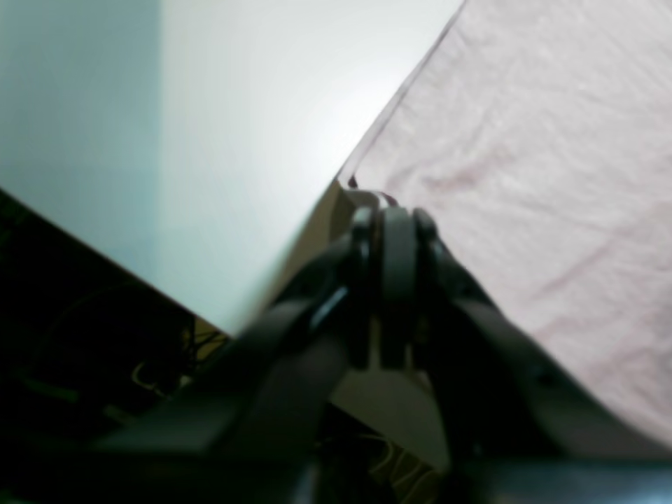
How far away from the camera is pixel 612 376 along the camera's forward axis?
243 millimetres

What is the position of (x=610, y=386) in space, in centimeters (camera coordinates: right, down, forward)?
(19.0, 9.4, 24.1)

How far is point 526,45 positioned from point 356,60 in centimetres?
14.2

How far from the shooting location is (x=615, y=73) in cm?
29.7

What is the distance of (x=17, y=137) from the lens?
191 millimetres

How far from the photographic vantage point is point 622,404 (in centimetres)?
24.0

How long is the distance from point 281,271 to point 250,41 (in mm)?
136

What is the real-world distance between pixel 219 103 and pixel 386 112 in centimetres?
9.7

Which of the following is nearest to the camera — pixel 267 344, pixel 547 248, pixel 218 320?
pixel 267 344

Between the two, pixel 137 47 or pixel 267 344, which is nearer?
pixel 267 344

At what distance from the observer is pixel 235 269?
0.199 metres

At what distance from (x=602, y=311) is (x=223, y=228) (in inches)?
10.16

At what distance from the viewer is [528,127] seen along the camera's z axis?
0.261 metres

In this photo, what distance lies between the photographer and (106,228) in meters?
0.190

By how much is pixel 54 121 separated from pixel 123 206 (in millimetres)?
51

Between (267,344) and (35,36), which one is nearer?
(267,344)

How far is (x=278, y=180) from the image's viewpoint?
0.213 meters

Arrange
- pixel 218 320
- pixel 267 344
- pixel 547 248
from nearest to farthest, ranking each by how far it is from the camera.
pixel 267 344 → pixel 218 320 → pixel 547 248

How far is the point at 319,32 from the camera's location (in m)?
0.240

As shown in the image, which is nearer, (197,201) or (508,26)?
(197,201)

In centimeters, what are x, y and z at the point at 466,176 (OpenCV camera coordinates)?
(8.6, -4.9, 24.2)

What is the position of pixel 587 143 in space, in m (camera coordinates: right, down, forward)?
(0.195, -0.084, 0.273)

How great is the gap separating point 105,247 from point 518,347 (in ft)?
0.609
